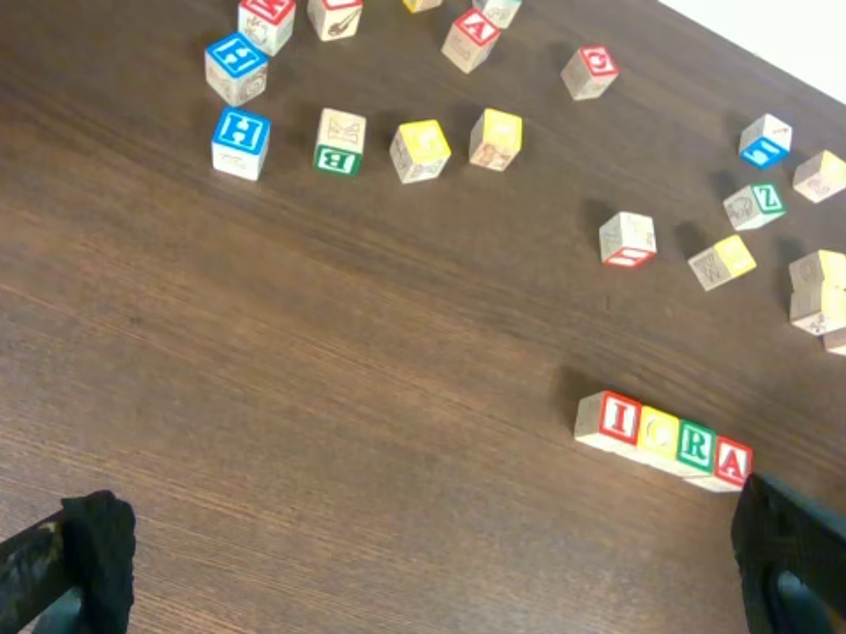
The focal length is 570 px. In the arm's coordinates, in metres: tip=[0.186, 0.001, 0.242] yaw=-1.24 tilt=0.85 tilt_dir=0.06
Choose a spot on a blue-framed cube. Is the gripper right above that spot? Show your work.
Blue-framed cube: pixel (242, 138)
Spot straight below the gripper: (285, 524)
Gap right in the picture ≈ -0.049 m
Gap up in the picture ≈ 0.229 m
Picture right, in the arm's axes = (cos(yaw), sin(yaw)) = (cos(-1.24), sin(-1.24)) = (0.325, -0.946)
Picture up, in the arm's axes = (-sin(yaw), cos(yaw)) = (0.946, 0.325)
Move = gap right × picture right + gap up × picture up = -0.049 × (0.325, -0.946) + 0.229 × (0.946, 0.325) = (0.201, 0.121) m
New position = tip + move = (0.186, 0.001) + (0.201, 0.121) = (0.387, 0.122) m
Length of the move = √(0.201² + 0.121²) = 0.235 m
Lined up (within 0.02 m)? 0.235 ≥ 0.02, so no
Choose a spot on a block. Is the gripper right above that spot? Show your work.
Block: pixel (233, 58)
Spot straight below the gripper: (285, 524)
Gap right in the picture ≈ -0.061 m
Gap up in the picture ≈ 0.290 m
Picture right, in the arm's axes = (cos(yaw), sin(yaw)) = (cos(-1.24), sin(-1.24)) = (0.325, -0.946)
Picture up, in the arm's axes = (-sin(yaw), cos(yaw)) = (0.946, 0.325)
Move = gap right × picture right + gap up × picture up = -0.061 × (0.325, -0.946) + 0.290 × (0.946, 0.325) = (0.255, 0.152) m
New position = tip + move = (0.186, 0.001) + (0.255, 0.152) = (0.441, 0.153) m
Length of the move = √(0.255² + 0.152²) = 0.297 m
Lined up (within 0.02 m)? 0.297 ≥ 0.02, so no
